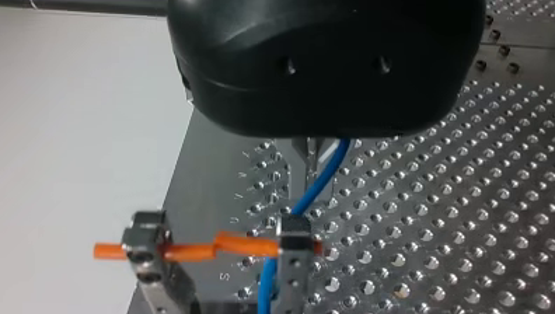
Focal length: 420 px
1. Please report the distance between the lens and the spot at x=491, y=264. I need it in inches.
10.2 in
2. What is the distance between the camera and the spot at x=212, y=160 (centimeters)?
31.3 cm
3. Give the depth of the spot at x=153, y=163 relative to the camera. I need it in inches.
12.4 in
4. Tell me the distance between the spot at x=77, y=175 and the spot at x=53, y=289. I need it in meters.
0.088 m
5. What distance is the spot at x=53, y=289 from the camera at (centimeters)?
24.2 cm
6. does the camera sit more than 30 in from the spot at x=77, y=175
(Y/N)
N
